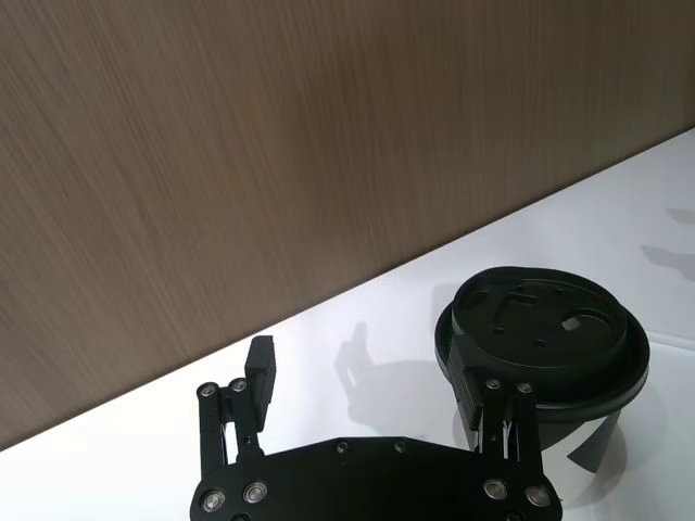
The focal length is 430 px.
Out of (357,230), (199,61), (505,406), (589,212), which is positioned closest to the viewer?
(505,406)

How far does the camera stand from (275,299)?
39.6 centimetres

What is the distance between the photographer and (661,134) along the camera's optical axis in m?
0.564

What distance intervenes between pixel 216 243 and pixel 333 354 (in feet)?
0.432

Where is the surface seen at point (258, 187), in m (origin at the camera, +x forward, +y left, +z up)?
(0.347, 0.071, 0.061)

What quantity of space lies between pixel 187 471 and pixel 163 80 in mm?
265

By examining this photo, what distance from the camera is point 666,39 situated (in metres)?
0.493

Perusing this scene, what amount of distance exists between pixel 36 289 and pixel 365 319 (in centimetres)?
25.1

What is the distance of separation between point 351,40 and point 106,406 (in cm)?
35.8

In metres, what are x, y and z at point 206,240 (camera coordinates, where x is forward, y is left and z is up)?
(0.345, 0.113, 0.018)

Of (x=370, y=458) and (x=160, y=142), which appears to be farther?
(x=160, y=142)

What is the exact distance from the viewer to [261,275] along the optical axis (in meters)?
0.380

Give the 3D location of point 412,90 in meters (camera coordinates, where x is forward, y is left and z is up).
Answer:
(0.374, -0.058, 0.151)

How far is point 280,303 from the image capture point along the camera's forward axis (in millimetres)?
400

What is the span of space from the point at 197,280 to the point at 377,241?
17.3cm

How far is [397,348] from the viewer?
1.105ft

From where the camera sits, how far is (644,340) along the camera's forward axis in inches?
6.78

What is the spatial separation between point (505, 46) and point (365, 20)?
151 millimetres

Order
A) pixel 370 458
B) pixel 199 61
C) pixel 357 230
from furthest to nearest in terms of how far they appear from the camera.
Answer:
pixel 357 230 → pixel 199 61 → pixel 370 458

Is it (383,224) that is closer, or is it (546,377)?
(546,377)

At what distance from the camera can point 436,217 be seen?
0.445 meters

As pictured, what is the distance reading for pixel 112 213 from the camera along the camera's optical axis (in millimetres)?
306

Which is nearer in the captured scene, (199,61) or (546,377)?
(546,377)
